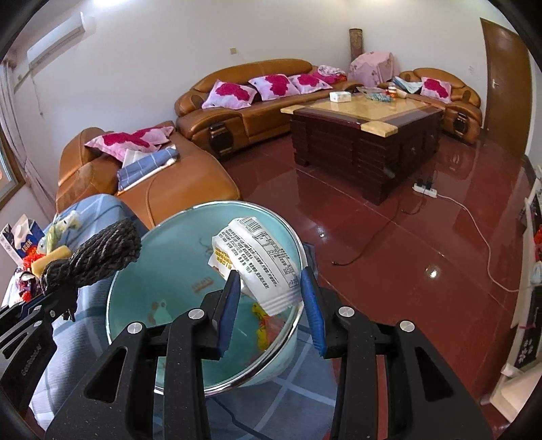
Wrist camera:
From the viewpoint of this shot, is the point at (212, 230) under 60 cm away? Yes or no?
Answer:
yes
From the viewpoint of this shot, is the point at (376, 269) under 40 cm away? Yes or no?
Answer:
no
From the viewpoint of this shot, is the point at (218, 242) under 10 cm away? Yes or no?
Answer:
no
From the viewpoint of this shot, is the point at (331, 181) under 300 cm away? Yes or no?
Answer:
yes
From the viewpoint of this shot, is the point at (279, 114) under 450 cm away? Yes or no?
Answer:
yes
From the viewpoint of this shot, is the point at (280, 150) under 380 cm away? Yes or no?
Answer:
yes
